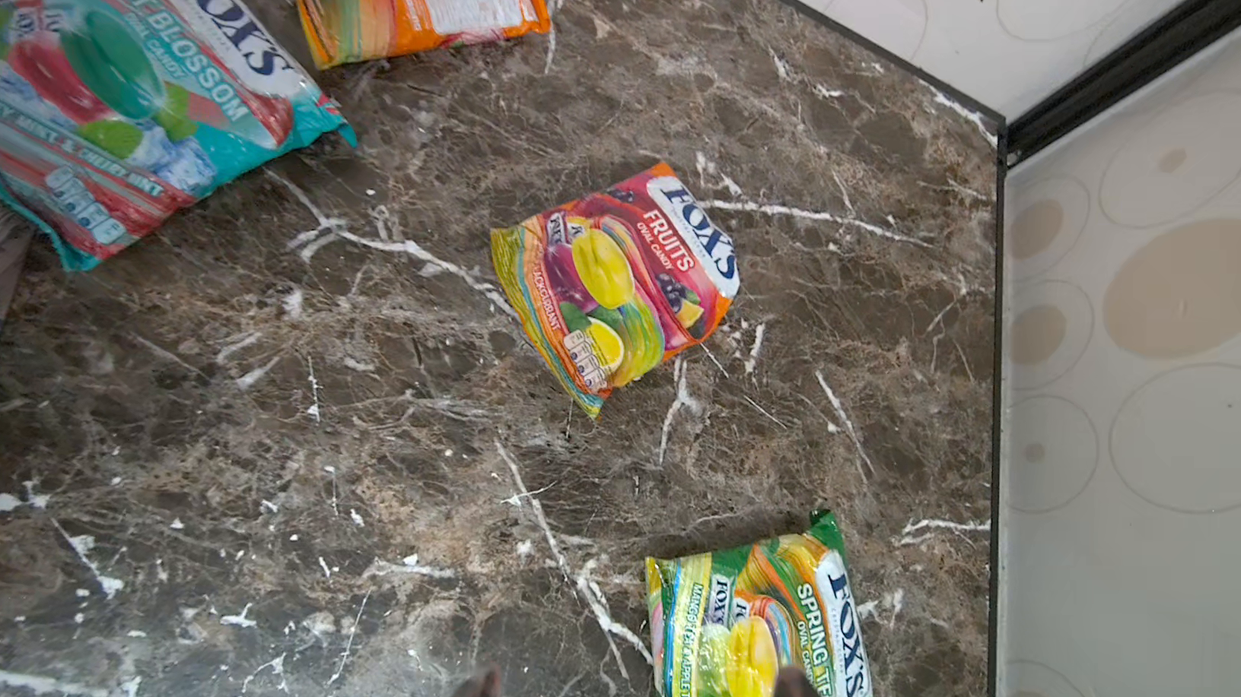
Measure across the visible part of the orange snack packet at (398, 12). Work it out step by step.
True size: about 14.8 cm
Opposite edges: (299, 12), (547, 12)
Size in pixels = 547 - 299 = 248 px
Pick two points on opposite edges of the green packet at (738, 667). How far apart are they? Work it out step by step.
True size: about 13.5 cm
Opposite edges: (656, 685), (861, 642)
Size in pixels = sqrt((861 - 656)^2 + (685 - 642)^2) = 209 px
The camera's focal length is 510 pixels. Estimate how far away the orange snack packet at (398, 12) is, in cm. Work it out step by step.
Depth = focal length * true size / size in pixels = 510 * 14.8 / 248 = 30.4 cm
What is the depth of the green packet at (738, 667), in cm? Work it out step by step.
Depth = focal length * true size / size in pixels = 510 * 13.5 / 209 = 32.9 cm
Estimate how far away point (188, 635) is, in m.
0.247
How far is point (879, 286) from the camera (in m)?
0.423
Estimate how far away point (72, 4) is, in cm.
24.8
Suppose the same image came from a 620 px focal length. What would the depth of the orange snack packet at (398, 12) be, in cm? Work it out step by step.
Depth = focal length * true size / size in pixels = 620 * 14.8 / 248 = 37.0 cm
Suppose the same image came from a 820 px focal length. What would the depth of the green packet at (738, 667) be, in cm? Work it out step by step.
Depth = focal length * true size / size in pixels = 820 * 13.5 / 209 = 53.0 cm
